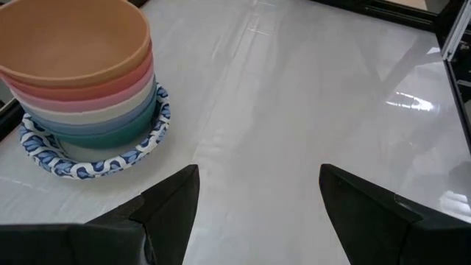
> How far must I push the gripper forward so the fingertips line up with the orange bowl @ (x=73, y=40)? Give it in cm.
23.2 cm
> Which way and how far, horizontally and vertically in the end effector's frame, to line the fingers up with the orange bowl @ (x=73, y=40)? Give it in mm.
223 mm left and 67 mm up
